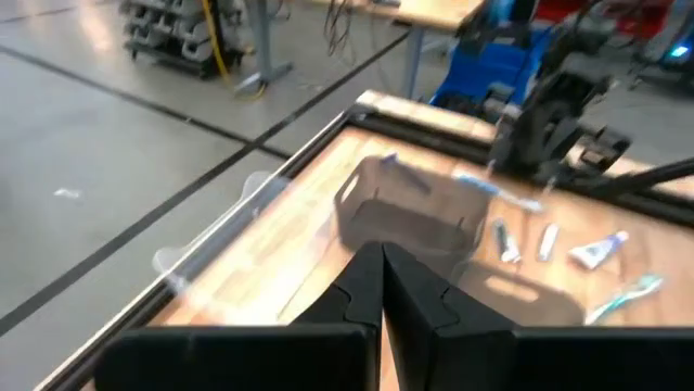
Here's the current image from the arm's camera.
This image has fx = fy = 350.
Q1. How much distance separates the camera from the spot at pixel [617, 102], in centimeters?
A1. ~289.5 centimeters

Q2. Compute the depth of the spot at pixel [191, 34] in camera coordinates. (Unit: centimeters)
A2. ~262.2 centimeters

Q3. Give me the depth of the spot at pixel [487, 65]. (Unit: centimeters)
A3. ~227.8 centimeters

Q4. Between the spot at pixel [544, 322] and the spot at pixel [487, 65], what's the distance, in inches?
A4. ~88.0 inches

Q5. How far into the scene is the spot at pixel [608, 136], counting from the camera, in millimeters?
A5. ~437 millimeters

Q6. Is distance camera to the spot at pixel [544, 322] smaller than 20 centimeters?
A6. no

